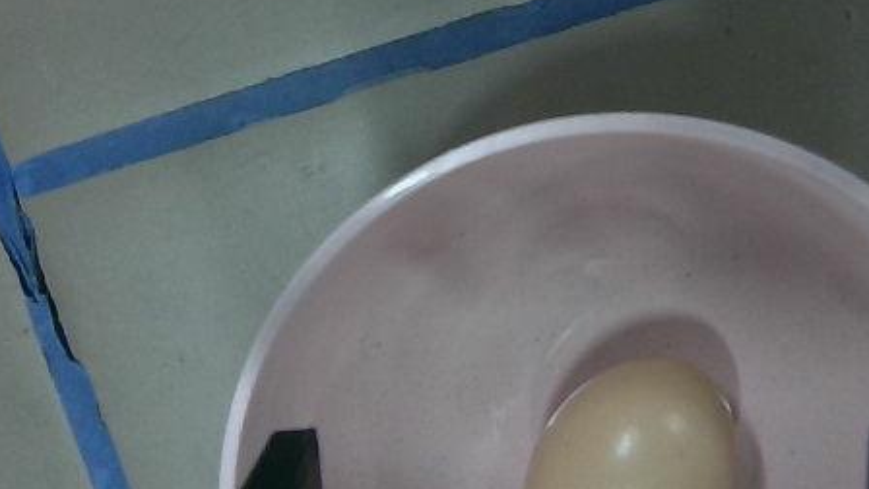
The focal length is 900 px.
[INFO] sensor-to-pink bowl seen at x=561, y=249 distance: 219 millimetres
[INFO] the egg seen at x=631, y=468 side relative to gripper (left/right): right
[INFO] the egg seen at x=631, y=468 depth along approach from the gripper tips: 33 millimetres
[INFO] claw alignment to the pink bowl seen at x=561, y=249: left by 2 millimetres and up by 21 millimetres
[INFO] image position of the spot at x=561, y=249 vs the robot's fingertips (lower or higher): higher
